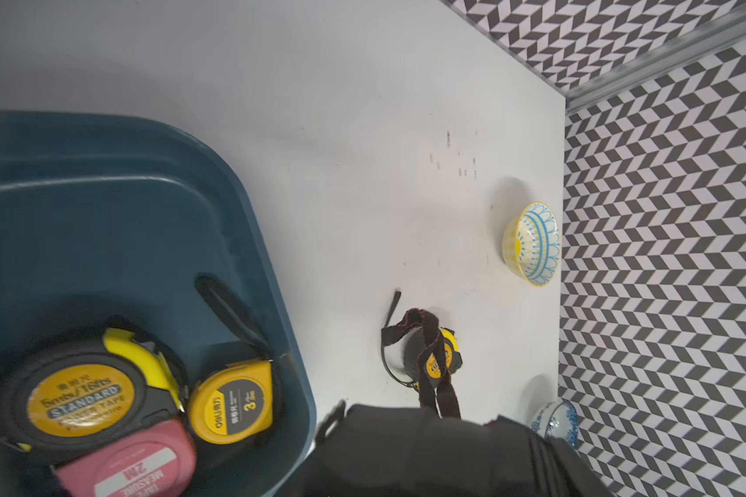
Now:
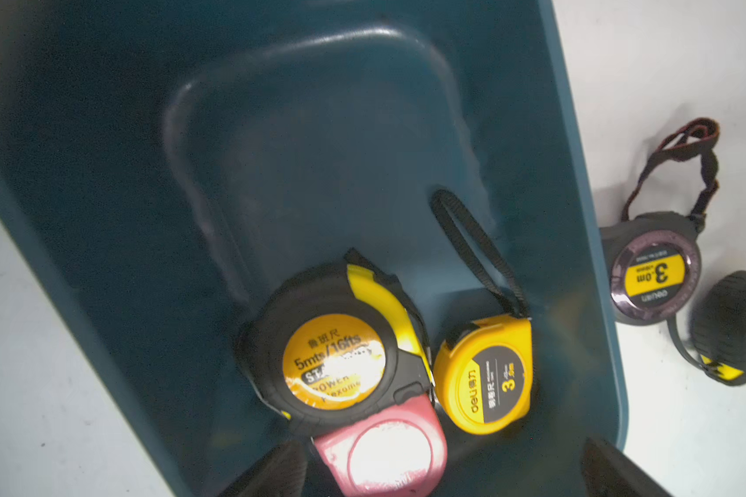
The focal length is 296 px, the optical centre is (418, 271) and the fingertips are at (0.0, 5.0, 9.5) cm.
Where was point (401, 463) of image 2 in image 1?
[148, 476]
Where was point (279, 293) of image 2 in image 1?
[32, 352]
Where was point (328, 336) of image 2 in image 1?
[79, 381]
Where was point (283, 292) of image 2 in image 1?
[36, 352]
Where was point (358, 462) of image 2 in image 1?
[102, 480]
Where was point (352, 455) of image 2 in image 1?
[96, 476]
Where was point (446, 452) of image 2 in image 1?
[195, 461]
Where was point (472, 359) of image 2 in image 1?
[217, 390]
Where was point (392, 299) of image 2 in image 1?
[145, 351]
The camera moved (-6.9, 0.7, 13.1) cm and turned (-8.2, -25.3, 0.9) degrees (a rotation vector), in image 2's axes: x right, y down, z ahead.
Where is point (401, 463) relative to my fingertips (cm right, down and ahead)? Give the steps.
Same point in image 1: (148, 476)
Lens distortion: small
With the camera's turn undone = (148, 476) rotated by (8.2, 25.3, -0.9) degrees = (339, 385)
Parallax in y = 385 − 463 = -78 px
Pixels from centre = 385 − 271 = 114 px
Depth = (focal length × move down − pixels from centre × move ahead) ÷ parallax = (296 × 0.7 − 114 × 13.1) ÷ (-78) = (207.2 − 1493.4) ÷ (-78) = -1286.2 ÷ (-78) = 16.5 cm
Right of the camera ≈ -1.0 cm
Down from the camera ≈ 10.1 cm
Offset = (right, down, depth) − fingertips = (-1.0, 10.1, 16.5) − (0.0, 5.0, 9.5) = (-1.0, 5.1, 7.0) cm
If I closed now, would that point be between the fingertips? no
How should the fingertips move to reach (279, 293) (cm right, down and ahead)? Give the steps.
Same point in image 1: (32, 352)
Lens distortion: small
With the camera's turn undone = (32, 352) rotated by (8.2, 25.3, -0.9) degrees = (270, 293)
Parallax in x = 270 − 279 = -9 px, too small to triangulate
Depth by eye ≈ 14.4 cm
Right of the camera = (x − centre x) × depth ÷ focal length = (279 − 418) × 14.4 ÷ 296 = -6.8 cm
Down from the camera = (y − centre y) × depth ÷ focal length = (293 − 271) × 14.4 ÷ 296 = 1.1 cm
Offset = (right, down, depth) − fingertips = (-6.8, 1.1, 14.4) − (0.0, 5.0, 9.5) = (-6.8, -3.9, 4.9) cm
If I closed now, would that point be between the fingertips? no
